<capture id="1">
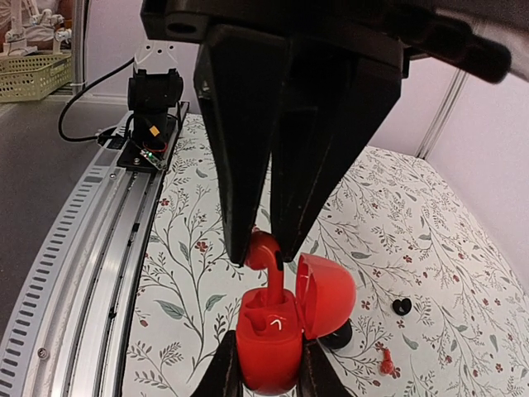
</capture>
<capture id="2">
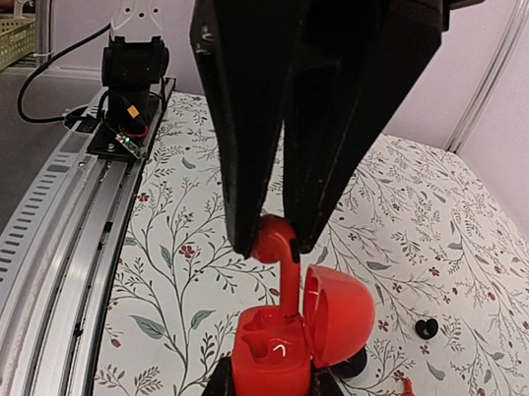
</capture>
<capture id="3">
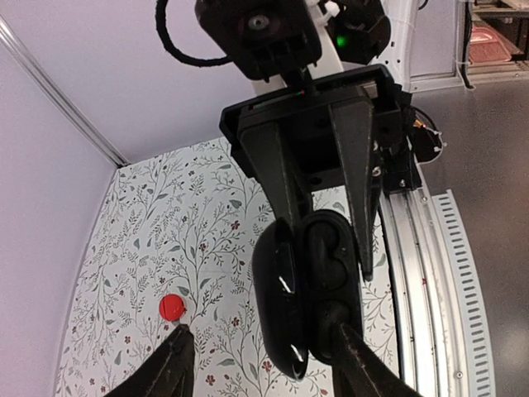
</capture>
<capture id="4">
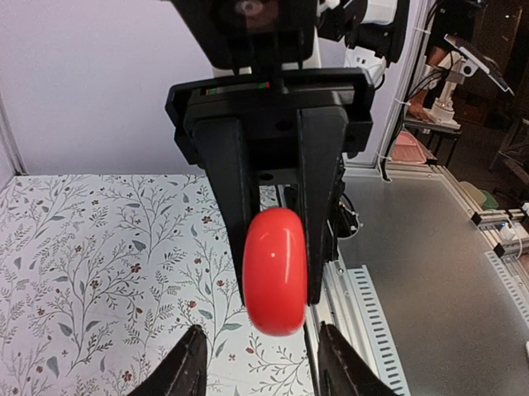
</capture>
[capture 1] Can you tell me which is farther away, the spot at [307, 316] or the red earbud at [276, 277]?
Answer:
The red earbud at [276, 277].
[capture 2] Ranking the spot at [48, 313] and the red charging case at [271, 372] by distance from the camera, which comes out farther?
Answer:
The spot at [48, 313].
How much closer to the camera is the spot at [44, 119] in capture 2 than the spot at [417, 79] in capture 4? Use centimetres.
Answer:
12.1cm.
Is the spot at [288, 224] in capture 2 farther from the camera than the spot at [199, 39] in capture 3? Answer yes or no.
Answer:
No.
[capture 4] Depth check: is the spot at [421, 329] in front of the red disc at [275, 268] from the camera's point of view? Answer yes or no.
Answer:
No.
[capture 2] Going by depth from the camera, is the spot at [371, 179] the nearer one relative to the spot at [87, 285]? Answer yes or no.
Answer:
No.
